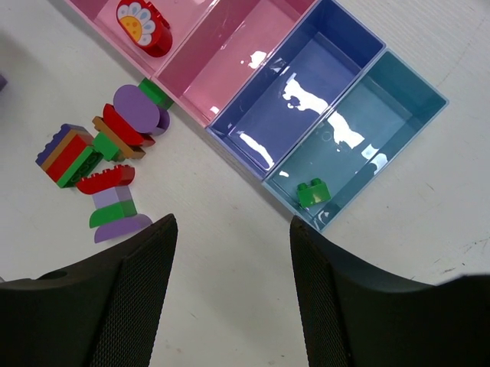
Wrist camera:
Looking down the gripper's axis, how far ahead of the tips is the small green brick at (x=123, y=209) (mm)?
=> Around 122 millimeters.
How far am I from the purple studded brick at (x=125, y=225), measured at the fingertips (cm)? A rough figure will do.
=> Around 25 centimeters.
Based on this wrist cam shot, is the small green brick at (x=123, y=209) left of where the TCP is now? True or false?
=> True.
